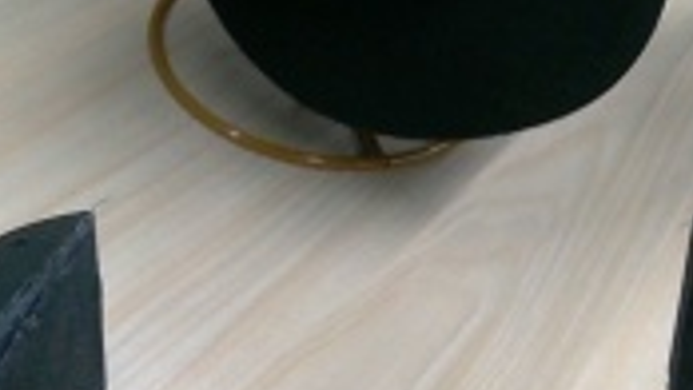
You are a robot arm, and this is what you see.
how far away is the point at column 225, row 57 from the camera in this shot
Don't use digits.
three hundred eighty-five millimetres
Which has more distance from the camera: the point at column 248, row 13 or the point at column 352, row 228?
the point at column 352, row 228
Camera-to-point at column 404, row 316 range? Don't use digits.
three hundred six millimetres
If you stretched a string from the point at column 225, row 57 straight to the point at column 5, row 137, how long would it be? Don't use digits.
one hundred three millimetres
